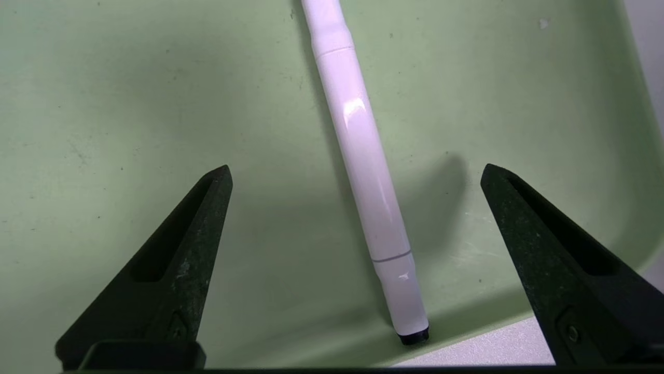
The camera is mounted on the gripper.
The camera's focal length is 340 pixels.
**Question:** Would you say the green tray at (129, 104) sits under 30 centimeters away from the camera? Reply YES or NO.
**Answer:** YES

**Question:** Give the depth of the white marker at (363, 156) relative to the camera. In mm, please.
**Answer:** 131 millimeters

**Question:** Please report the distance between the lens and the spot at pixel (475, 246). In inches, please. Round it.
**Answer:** 6 inches

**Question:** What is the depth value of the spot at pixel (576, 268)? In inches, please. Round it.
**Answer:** 3 inches

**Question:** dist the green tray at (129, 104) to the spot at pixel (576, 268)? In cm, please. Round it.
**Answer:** 17 centimeters

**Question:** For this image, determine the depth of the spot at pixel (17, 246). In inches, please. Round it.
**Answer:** 6 inches

